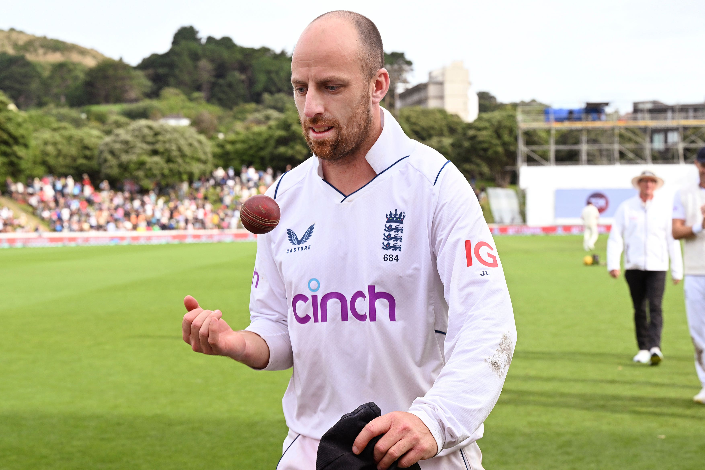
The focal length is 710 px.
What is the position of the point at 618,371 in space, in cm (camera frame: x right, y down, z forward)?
(316, 162, 848)

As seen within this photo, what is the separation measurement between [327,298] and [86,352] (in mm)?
8587

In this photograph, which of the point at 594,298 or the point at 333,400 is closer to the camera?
the point at 333,400

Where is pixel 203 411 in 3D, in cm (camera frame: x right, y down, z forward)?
(-148, 175, 711)

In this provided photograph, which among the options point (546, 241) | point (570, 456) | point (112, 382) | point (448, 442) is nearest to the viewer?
point (448, 442)

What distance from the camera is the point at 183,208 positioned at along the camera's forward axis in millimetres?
45969

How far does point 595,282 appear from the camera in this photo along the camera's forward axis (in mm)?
17328

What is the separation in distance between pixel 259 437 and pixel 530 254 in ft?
71.6

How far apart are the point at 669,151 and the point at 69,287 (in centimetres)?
5154

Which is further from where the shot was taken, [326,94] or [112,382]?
[112,382]

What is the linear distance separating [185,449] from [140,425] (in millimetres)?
849

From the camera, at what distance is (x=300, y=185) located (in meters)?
2.65

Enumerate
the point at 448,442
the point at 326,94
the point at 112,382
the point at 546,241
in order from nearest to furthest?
the point at 448,442 < the point at 326,94 < the point at 112,382 < the point at 546,241

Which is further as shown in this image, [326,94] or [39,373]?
[39,373]

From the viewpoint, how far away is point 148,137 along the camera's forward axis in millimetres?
61469

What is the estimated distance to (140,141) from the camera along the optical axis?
2400 inches

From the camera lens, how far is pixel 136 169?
5872 centimetres

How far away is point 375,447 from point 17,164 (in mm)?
60847

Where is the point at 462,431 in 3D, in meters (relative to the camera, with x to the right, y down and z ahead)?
(0.28, 0.50, 1.82)

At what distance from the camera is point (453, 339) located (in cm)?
205

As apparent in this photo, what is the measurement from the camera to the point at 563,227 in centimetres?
4297

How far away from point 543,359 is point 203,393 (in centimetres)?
429

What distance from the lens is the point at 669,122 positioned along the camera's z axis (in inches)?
2074
